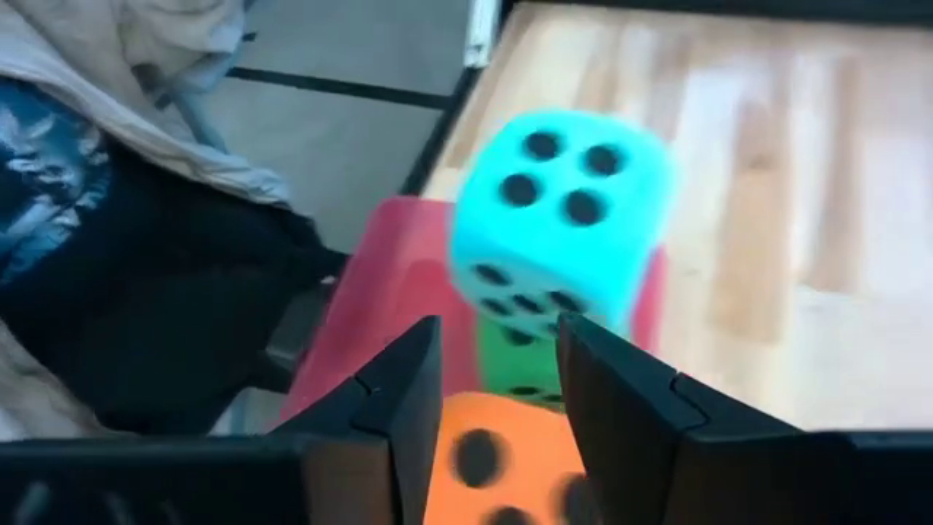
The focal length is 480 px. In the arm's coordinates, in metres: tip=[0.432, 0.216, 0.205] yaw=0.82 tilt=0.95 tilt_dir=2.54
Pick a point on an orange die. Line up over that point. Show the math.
Orange die: at (502, 467)
Spot straight below the gripper: (529, 400)
Offset right in the picture ≈ -0.009 m
Offset up in the picture ≈ -0.019 m
Picture right, in the arm's axes = (cos(yaw), sin(yaw)) = (cos(0.82), sin(0.82)) = (0.682, 0.731)
Picture up, in the arm's axes = (-sin(yaw), cos(yaw)) = (-0.731, 0.682)
Move = offset right * picture right + offset up * picture up = -0.009 * (0.682, 0.731) + (-0.019) * (-0.731, 0.682) = (0.008, -0.020) m
New position = tip + move = (0.432, 0.216) + (0.008, -0.020) = (0.440, 0.196) m
Distance to move = sqrt(0.008^2 + (-0.020)^2) = 0.022 m
Lined up to begin with (within 0.02 m)? 0.022 >= 0.02, so no
